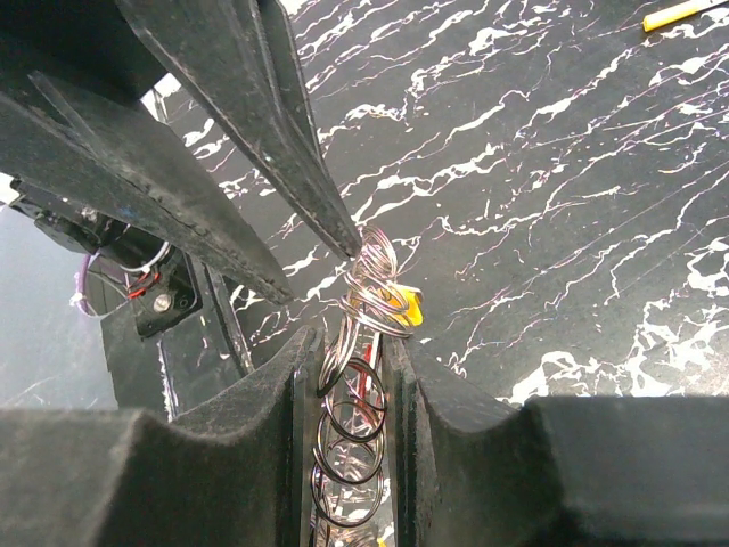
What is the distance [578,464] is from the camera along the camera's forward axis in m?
0.031

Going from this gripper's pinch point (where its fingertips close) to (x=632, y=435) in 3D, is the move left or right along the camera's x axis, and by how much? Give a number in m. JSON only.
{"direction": "right", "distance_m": 0.028}

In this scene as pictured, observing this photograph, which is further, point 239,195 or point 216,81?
point 239,195

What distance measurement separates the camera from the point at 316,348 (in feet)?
0.392

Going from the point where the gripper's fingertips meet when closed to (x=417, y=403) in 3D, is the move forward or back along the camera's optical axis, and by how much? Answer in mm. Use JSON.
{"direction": "back", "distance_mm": 68}

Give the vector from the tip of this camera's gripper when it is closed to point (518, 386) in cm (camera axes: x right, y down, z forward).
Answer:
(11.3, 5.7, 15.5)

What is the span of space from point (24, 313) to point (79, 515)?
2.006ft

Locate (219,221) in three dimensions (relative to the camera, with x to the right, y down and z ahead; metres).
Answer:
(-0.037, -0.014, 0.113)

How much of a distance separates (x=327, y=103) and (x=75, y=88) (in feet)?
1.420

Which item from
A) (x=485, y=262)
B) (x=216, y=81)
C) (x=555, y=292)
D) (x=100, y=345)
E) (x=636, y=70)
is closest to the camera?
(x=216, y=81)

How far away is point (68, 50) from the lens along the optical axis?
0.105m

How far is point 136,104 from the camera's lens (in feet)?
0.387

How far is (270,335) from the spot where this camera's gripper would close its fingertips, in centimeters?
25.1

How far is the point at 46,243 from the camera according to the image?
1.829 feet

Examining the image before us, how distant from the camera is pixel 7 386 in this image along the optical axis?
1.535ft

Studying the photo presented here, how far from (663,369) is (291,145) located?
0.942 ft

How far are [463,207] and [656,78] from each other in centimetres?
19.8

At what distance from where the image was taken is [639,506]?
0.096 feet

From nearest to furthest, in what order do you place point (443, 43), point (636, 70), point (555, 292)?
point (555, 292), point (636, 70), point (443, 43)

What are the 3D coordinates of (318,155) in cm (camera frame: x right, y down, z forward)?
(-1.3, -3.5, 12.8)

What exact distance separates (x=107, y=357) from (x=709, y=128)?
561mm

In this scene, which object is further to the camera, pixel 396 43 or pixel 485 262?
pixel 396 43

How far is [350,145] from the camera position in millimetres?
456

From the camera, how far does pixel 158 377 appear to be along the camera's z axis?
0.405 metres

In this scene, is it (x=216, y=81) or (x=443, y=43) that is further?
(x=443, y=43)

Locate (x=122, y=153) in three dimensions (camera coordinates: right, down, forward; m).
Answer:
(-0.051, -0.026, 0.093)

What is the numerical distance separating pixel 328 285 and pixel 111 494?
0.361 meters
